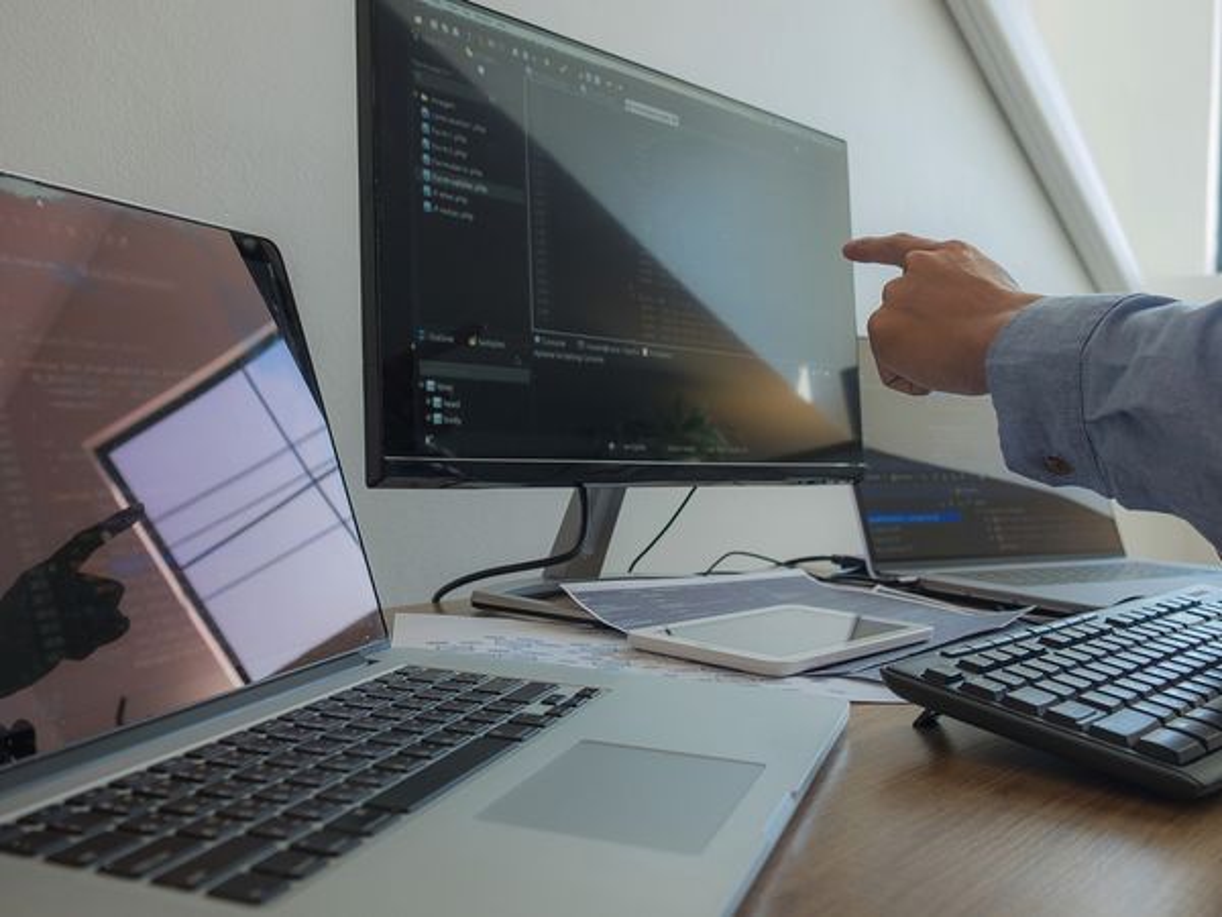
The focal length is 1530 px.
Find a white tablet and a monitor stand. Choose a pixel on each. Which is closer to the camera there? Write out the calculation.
White tablet: at (779, 638), depth ≈ 91.1 cm
Monitor stand: at (567, 571), depth ≈ 113.5 cm
Compare the depths: 91.1 < 113.5
Closer to the camera: white tablet
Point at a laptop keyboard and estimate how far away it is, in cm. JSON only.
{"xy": [1076, 573], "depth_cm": 125.1}
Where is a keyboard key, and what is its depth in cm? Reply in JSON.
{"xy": [438, 773], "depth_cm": 65.3}
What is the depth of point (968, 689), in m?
0.755
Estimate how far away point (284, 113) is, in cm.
108.7
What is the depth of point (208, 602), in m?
0.747
